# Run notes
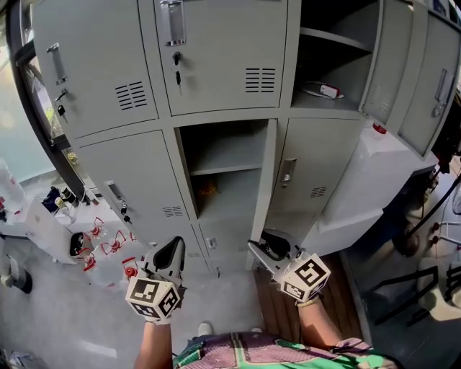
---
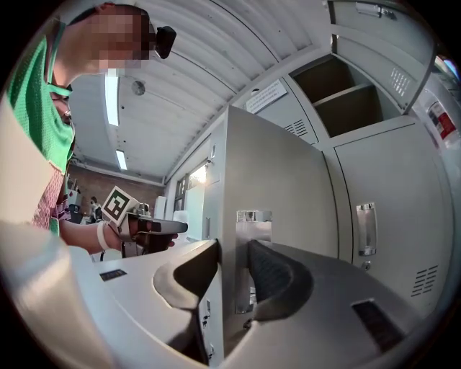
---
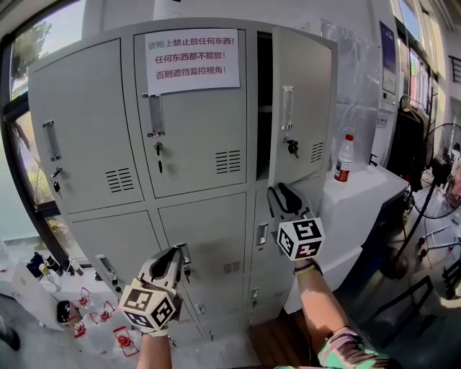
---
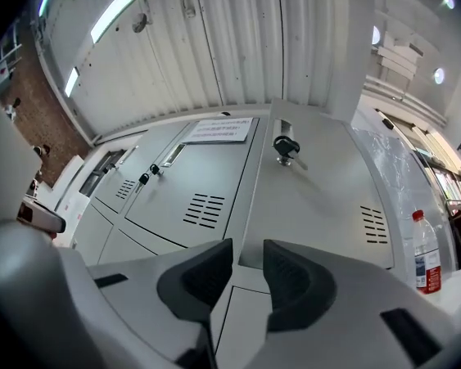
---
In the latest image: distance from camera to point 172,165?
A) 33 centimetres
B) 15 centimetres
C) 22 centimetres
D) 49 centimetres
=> A
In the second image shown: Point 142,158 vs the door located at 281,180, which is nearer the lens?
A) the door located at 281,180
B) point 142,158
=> A
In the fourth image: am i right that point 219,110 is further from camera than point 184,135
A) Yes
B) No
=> A
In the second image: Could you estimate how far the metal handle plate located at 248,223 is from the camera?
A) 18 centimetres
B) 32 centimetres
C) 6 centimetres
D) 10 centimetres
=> D
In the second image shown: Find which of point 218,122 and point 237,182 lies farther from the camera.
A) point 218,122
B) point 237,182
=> A
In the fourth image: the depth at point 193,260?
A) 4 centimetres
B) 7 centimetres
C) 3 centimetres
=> B
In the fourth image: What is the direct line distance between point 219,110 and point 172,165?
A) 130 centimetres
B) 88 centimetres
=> A
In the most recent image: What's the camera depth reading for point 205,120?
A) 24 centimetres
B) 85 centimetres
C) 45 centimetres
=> C
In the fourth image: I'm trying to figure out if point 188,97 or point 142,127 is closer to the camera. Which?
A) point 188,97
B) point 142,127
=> A
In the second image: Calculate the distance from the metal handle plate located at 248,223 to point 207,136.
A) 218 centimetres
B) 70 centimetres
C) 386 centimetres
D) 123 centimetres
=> A
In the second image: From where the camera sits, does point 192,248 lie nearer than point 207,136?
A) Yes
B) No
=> A
